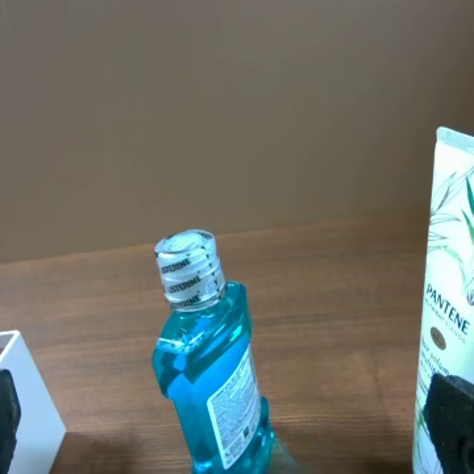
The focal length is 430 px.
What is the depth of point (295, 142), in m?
0.571
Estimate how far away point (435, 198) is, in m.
0.192
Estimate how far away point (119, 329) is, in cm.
45.9
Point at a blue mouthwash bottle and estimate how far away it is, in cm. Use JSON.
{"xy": [203, 364], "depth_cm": 21.0}
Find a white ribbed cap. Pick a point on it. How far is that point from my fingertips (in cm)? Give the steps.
Where the fingertips would meet: pixel (232, 392), depth: about 9.5 cm
White ribbed cap: pixel (186, 250), depth: about 20.5 cm
Ahead = object depth - fingertip depth = 20.5 - 9.5 = 11.0 cm
Right of the fingertips: about -2.2 cm
Down from the fingertips: about -2.8 cm
Total distance = sqrt(ahead^2 + right^2 + down^2) = sqrt(11.0^2 + (-2.2)^2 + (-2.8)^2) = 11.6 cm
